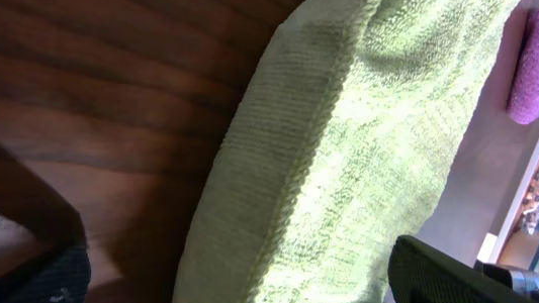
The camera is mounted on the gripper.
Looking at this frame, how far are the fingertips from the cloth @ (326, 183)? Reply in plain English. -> The Euclidean distance from the gripper fingertips to the cloth @ (326, 183) is 9.8 centimetres.
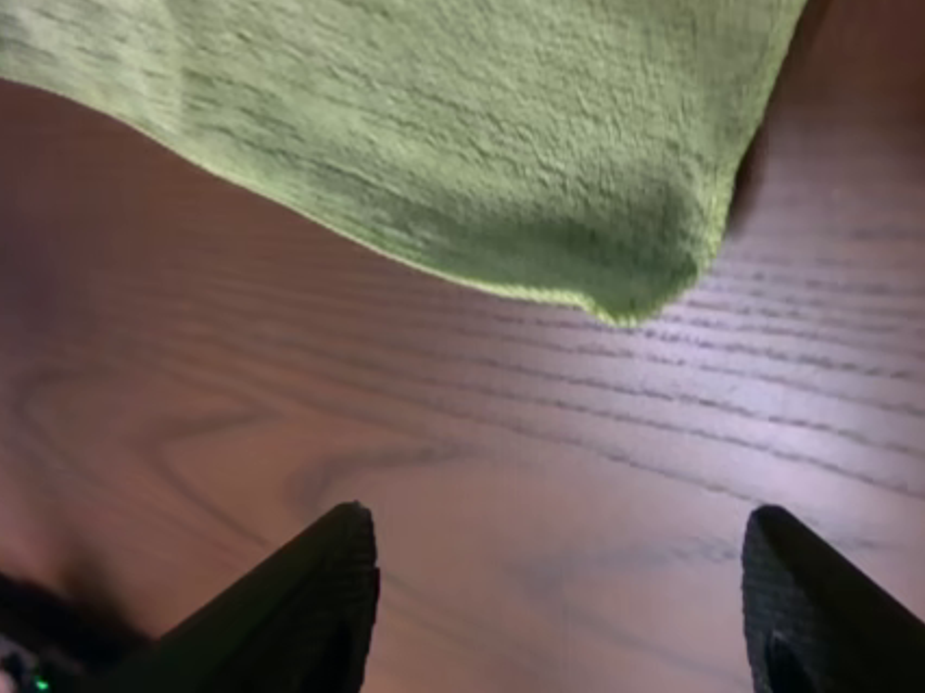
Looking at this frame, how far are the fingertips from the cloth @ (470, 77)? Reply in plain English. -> The Euclidean distance from the gripper fingertips to the cloth @ (470, 77) is 10.3 centimetres.
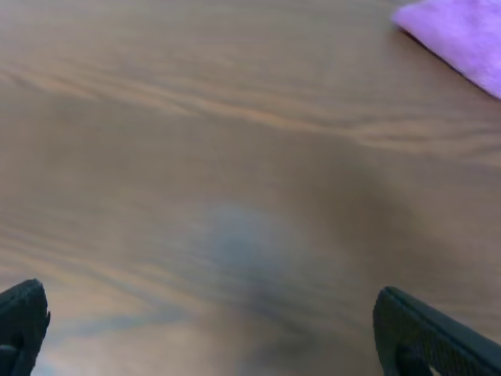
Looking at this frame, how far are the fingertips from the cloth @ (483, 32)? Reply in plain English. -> The Euclidean distance from the gripper fingertips to the cloth @ (483, 32) is 41.4 centimetres.
